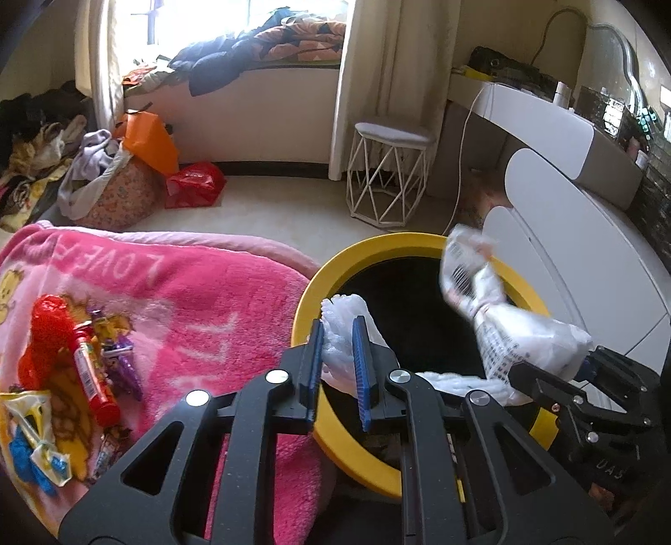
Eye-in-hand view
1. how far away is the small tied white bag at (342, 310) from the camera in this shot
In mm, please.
129 millimeters, roughly.
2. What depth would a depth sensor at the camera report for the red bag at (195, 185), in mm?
About 1155 millimeters from the camera.
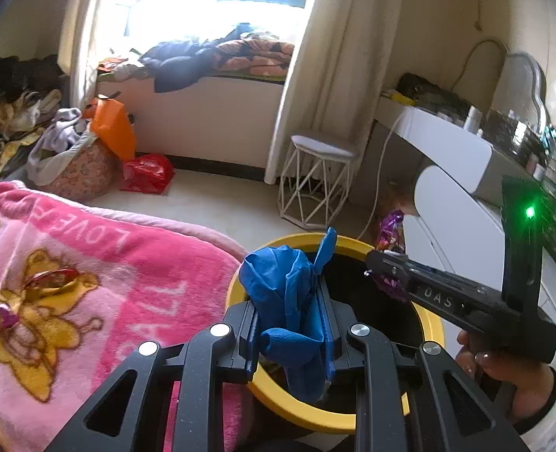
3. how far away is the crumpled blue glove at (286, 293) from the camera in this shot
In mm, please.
95 millimeters, roughly.
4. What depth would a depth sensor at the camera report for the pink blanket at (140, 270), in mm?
About 260 millimeters from the camera.
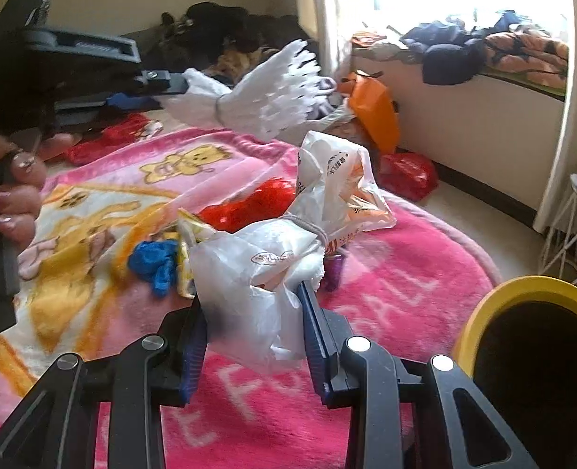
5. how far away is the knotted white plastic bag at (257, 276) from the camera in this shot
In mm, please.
106 millimeters, roughly.
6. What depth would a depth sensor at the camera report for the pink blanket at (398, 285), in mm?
About 290 millimeters from the camera.
